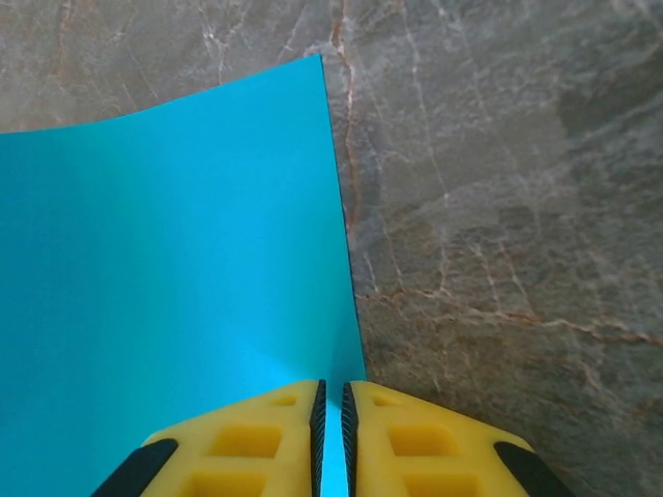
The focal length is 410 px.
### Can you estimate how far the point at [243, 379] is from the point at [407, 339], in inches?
Approx. 2 in

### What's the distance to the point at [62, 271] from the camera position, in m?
Approx. 0.13 m

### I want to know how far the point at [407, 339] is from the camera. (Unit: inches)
Approx. 3 in

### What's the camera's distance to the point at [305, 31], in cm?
Approx. 7 cm

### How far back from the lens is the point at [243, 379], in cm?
Approx. 10 cm

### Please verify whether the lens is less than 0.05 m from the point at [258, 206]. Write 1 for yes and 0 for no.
0

